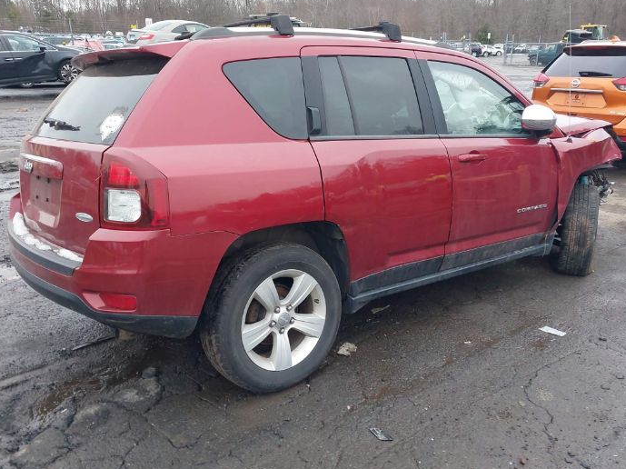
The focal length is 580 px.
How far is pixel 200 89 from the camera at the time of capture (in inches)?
113

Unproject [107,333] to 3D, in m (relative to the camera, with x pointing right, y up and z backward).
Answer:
(-1.35, -0.65, -3.86)

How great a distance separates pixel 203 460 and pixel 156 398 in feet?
1.93

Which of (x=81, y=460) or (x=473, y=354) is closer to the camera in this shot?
(x=81, y=460)

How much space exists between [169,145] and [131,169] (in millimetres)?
213

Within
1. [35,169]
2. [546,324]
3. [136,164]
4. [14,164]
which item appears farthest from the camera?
[14,164]

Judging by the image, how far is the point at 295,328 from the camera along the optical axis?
10.5 ft

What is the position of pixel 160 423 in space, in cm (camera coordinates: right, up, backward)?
(-76, -93, -290)

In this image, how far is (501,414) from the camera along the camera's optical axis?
2.99 m

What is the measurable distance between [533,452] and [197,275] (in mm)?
1777

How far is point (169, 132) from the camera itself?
2.74m

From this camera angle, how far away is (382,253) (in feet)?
11.4

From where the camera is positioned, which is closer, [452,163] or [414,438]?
[414,438]

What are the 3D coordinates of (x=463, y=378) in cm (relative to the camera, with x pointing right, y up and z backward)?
(86, -82, -333)

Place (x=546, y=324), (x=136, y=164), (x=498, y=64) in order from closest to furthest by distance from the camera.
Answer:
(x=136, y=164)
(x=546, y=324)
(x=498, y=64)

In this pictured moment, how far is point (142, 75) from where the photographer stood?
116 inches

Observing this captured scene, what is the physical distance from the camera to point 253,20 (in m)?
3.70

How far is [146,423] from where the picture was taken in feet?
9.50

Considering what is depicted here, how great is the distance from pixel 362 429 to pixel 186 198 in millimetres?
1408

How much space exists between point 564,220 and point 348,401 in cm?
265

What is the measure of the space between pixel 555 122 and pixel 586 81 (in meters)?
4.72

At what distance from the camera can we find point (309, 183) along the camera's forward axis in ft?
9.95

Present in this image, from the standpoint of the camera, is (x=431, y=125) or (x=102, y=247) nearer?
(x=102, y=247)
